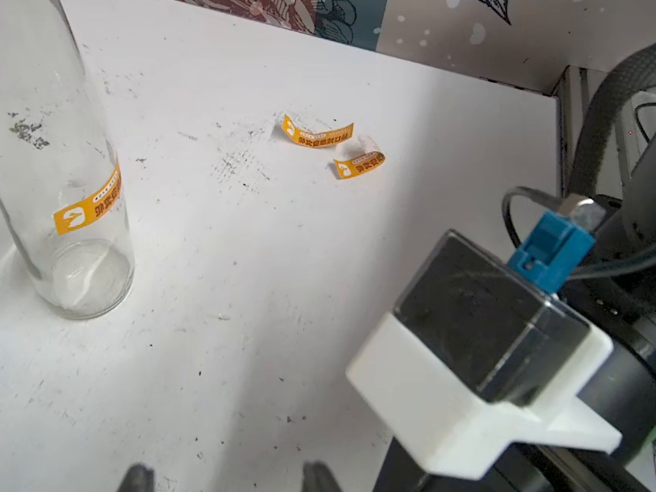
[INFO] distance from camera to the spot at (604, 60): 0.639 m.
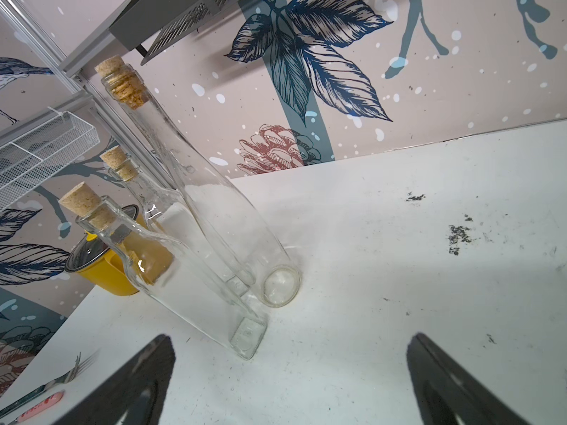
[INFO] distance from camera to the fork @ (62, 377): 0.471 m.
